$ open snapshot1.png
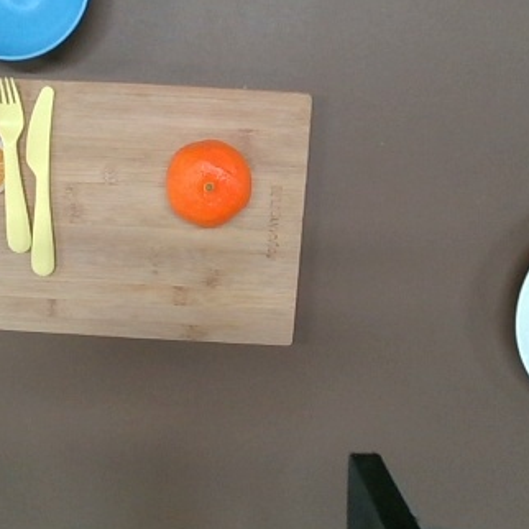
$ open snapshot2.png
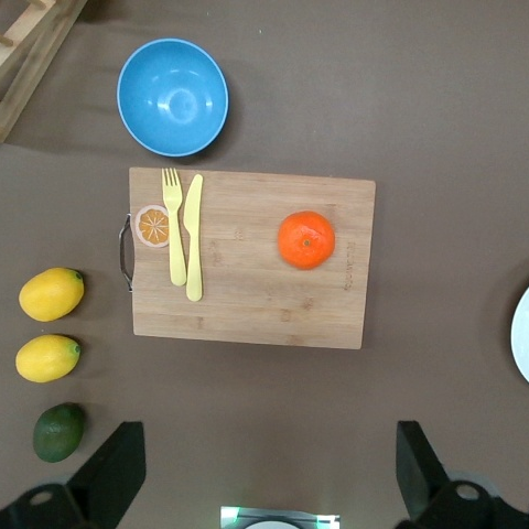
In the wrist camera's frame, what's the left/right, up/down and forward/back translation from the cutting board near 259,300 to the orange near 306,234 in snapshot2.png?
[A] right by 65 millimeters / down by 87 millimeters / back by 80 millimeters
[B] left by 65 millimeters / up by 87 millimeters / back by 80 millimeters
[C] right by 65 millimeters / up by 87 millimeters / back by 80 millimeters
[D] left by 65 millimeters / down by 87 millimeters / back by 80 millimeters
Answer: C
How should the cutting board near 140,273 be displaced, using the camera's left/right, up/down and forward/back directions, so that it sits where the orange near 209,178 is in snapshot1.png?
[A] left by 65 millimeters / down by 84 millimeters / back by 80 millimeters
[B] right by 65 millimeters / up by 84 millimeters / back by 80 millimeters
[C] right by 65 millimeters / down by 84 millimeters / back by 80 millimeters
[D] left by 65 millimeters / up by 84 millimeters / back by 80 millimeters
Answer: B
